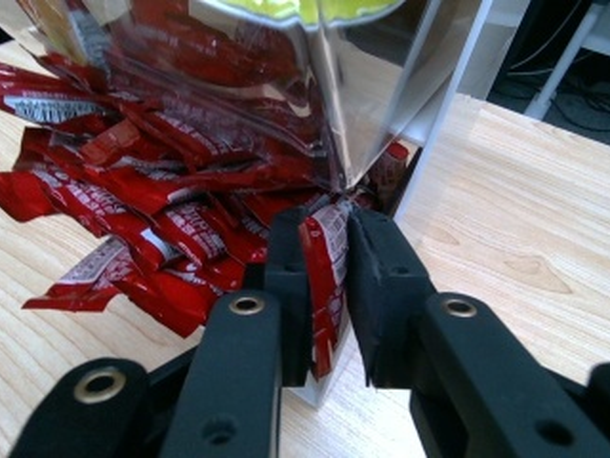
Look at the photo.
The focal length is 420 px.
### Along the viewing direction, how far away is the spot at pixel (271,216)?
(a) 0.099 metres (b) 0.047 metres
(a)

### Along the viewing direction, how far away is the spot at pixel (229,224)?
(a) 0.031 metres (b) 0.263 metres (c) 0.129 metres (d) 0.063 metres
(c)

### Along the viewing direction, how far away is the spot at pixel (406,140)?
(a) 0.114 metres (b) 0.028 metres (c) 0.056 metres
(a)

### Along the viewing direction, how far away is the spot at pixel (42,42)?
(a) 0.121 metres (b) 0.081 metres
(a)

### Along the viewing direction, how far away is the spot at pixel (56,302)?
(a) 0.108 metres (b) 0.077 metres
(a)

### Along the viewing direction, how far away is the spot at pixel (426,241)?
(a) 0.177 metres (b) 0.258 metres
(b)

